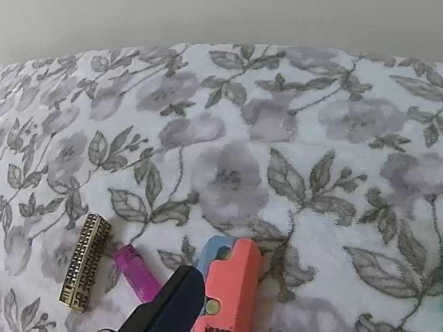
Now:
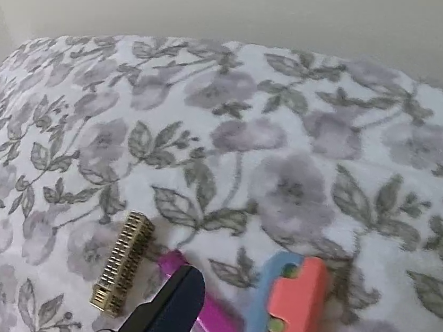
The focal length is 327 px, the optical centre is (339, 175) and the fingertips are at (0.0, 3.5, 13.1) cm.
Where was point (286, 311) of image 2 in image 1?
[220, 292]
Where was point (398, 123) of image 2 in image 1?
[335, 101]
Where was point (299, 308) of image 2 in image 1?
[232, 288]
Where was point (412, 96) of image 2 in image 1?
[351, 72]
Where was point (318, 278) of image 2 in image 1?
[248, 257]
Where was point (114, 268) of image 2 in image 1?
[77, 266]
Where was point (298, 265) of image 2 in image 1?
[231, 247]
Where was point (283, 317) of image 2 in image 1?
[218, 297]
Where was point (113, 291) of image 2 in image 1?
[77, 288]
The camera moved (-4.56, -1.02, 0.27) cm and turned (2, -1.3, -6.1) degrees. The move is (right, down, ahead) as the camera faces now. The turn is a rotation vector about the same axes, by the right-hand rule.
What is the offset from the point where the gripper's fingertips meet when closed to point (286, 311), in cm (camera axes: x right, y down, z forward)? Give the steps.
Match in image 1: (220, 292)
Lens distortion: too large to triangulate
Depth ≈ 17.8 cm
Right of the camera ≈ -3.1 cm
Down from the camera ≈ 7.9 cm
From the fingertips = (right, down, depth) − fingertips = (-3.1, 7.9, 17.8) − (0.0, 3.5, 13.1) = (-3.1, 4.4, 4.7) cm
Between the fingers? no
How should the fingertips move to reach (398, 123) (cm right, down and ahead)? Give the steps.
Match in image 1: (335, 101)
Lens distortion: small
With the camera's turn undone = (335, 101) rotated by (-2, 1.3, 6.1) degrees = (350, 113)
Disparity in x = 350 − 398 = -48 px
Pixels from centre = 350 − 339 = 11 px
Depth = (focal length × move right − pixels from centre × move ahead) / disparity = (327 × (-4.56) − 11 × 0.27) / (-48) = (-1491.12 − 2.97) / (-48) = -1494.09 / (-48) = 31.1 cm
Right of the camera = (x − centre x) × depth / focal length = (398 − 339) × 31.1 / 327 = 5.6 cm
Down from the camera = (y − centre y) × depth / focal length = (123 − 175) × 31.1 / 327 = -4.9 cm
From the fingertips = (right, down, depth) − fingertips = (5.6, -4.9, 31.1) − (0.0, 3.5, 13.1) = (5.6, -8.4, 18.0) cm
Between the fingers? no
